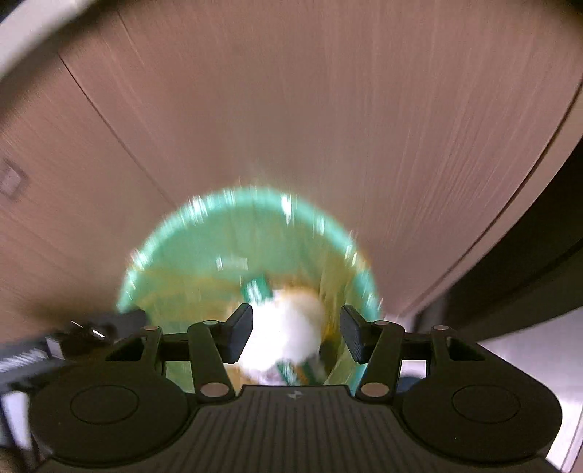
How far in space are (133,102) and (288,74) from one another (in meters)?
0.174

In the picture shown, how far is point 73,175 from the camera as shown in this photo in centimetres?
20.6

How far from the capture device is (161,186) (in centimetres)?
31.4

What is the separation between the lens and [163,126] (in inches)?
9.68

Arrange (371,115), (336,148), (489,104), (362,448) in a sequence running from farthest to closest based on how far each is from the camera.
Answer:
1. (336,148)
2. (371,115)
3. (489,104)
4. (362,448)

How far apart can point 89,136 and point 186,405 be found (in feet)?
0.924

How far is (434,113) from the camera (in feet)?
0.531

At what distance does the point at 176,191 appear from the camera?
33.2cm

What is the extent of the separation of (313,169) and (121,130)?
216 millimetres

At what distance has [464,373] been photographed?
0.052 m

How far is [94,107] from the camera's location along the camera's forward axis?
18.7 centimetres

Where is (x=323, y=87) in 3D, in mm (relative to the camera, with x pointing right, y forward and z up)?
(21, 177, 115)

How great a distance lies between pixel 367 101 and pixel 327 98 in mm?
32

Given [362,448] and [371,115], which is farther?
[371,115]

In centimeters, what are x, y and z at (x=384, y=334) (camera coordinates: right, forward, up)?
(3.0, 8.4, -3.2)

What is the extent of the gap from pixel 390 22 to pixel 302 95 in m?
0.094

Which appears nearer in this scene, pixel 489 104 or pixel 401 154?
pixel 489 104

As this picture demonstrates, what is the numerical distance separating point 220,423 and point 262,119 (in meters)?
0.231

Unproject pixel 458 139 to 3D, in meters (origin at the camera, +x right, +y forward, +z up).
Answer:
(0.131, 0.173, 0.082)

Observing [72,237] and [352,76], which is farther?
[72,237]

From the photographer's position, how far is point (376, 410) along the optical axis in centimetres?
4.7

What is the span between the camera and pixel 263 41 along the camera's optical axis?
151 mm

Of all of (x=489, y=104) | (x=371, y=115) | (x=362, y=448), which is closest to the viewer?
(x=362, y=448)
